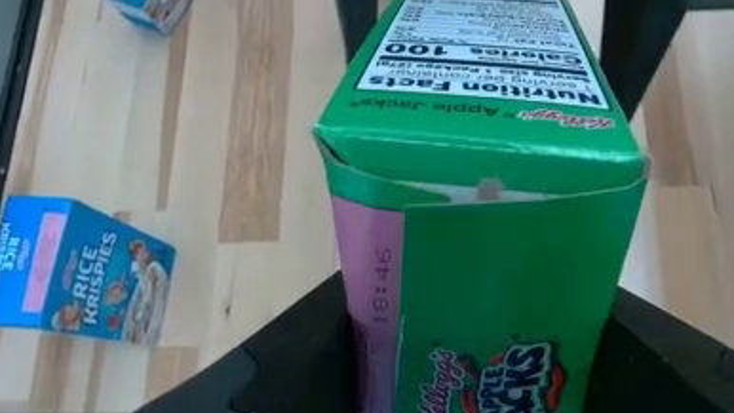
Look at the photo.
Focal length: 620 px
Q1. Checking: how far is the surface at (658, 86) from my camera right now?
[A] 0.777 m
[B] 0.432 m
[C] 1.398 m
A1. B

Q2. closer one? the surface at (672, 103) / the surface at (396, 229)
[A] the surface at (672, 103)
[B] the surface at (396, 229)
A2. B

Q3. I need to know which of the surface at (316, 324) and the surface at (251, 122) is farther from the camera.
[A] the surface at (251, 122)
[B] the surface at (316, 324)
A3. A

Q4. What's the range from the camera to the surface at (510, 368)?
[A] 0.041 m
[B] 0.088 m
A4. B

